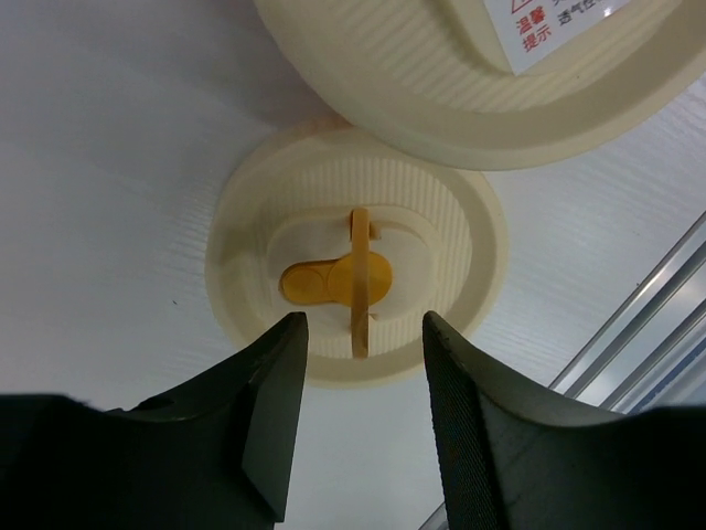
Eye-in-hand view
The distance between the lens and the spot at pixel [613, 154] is 7 inches.
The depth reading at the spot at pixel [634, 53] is 4 inches.
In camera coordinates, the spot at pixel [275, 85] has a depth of 6 inches.
